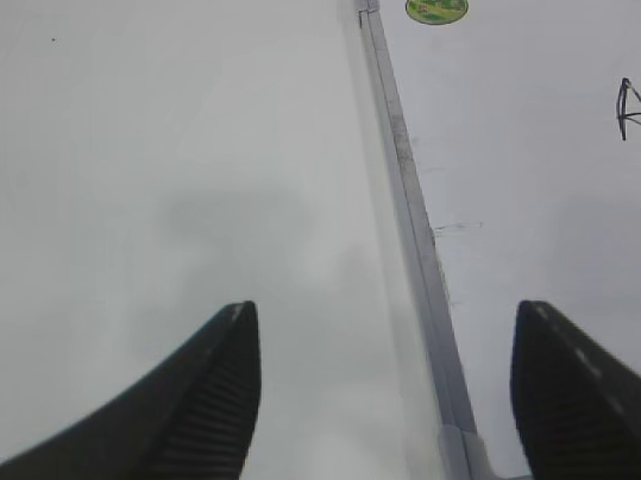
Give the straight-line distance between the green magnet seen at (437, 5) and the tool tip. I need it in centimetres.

44.8 centimetres

